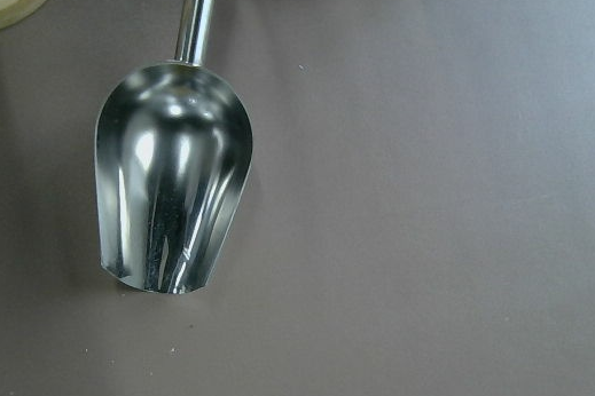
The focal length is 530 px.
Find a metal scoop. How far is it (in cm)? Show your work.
Pixel: (173, 131)
Endpoints: (95, 138), (251, 138)
Apparent size = 251 - 95 = 156 px
Actual size: about 9.5 cm
Distance = focal length * actual size / apparent size = 530 * 9.5 / 156 = 32.3 cm
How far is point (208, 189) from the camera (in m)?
0.345
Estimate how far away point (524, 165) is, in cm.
40.5
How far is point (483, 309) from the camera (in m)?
0.396
